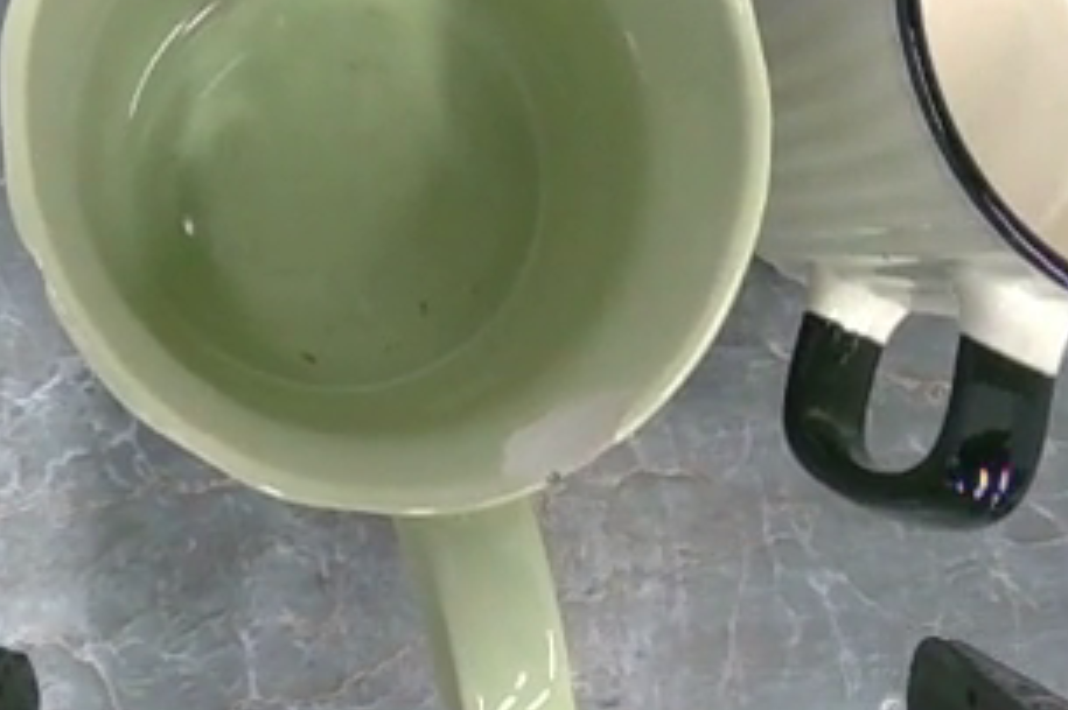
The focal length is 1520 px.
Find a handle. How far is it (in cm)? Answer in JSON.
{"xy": [467, 550], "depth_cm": 18.8}
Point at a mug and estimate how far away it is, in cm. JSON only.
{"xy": [383, 96], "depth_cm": 25.0}
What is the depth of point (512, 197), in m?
0.254
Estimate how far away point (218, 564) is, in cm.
25.9
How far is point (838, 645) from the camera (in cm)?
28.1
